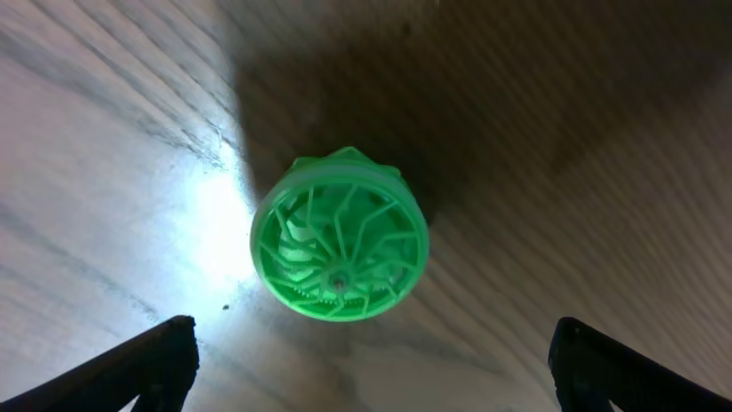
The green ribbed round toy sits 100mm from the camera.
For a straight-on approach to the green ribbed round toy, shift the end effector 6mm to the left and 21mm up.
